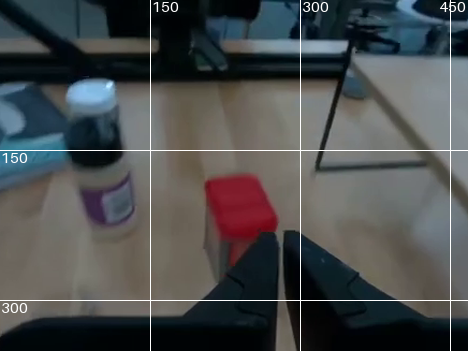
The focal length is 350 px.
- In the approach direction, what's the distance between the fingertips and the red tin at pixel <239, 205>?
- ~15.5 cm
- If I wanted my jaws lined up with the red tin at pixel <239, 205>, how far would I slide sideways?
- left: 1.6 cm
